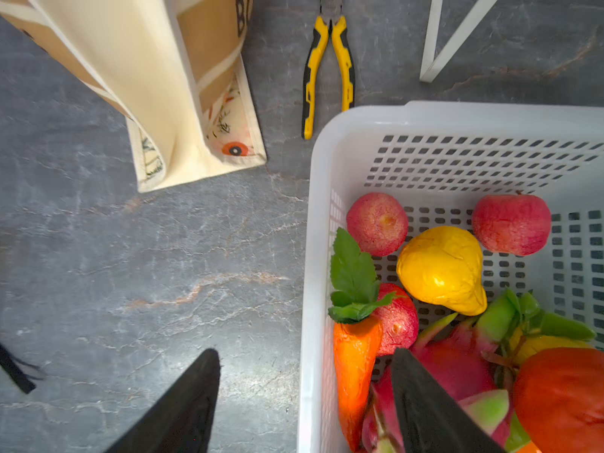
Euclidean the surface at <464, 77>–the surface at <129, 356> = 0.46 meters
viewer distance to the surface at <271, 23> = 0.29 meters
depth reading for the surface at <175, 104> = 0.21 meters
